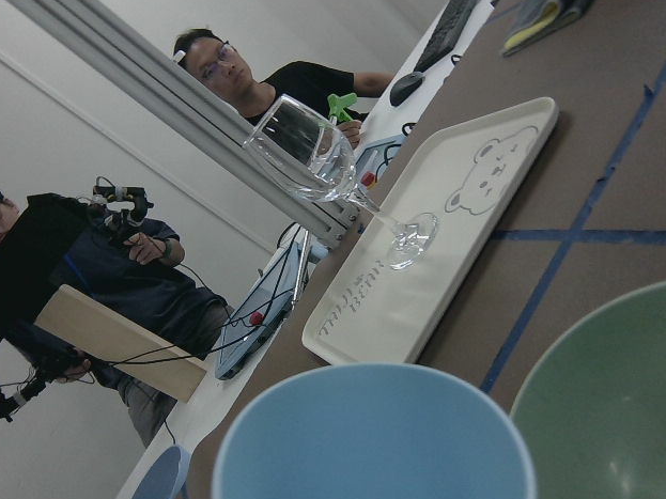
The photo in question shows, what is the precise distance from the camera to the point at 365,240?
0.603m

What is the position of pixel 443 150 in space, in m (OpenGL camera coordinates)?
(0.132, 0.119, -0.596)

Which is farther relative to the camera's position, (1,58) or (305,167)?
(1,58)

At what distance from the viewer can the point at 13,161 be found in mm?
2180

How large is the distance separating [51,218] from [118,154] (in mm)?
1357

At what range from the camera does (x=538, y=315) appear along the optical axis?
0.319 m

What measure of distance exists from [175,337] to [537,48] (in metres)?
1.236

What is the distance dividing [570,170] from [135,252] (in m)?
1.228

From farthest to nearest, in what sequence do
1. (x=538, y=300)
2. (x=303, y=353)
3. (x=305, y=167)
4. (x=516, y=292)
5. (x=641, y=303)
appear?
(x=303, y=353)
(x=305, y=167)
(x=516, y=292)
(x=538, y=300)
(x=641, y=303)

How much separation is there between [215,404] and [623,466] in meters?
0.930

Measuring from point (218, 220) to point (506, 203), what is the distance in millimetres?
2241

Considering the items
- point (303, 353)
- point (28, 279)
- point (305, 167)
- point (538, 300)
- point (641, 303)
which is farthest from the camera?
point (28, 279)

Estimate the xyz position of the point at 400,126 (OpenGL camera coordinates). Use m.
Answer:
(0.158, 0.288, -1.167)

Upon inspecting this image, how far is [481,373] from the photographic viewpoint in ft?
1.078

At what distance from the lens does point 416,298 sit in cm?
44.5

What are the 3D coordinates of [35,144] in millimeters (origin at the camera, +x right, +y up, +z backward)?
(-1324, 467, -2213)

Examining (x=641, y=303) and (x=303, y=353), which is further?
(x=303, y=353)

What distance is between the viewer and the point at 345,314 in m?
0.541

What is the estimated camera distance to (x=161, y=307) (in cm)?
150.3

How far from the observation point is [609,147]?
35.9cm

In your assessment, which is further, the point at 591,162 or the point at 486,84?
the point at 486,84

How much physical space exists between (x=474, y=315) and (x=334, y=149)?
19.4 cm

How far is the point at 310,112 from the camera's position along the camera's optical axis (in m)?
0.448
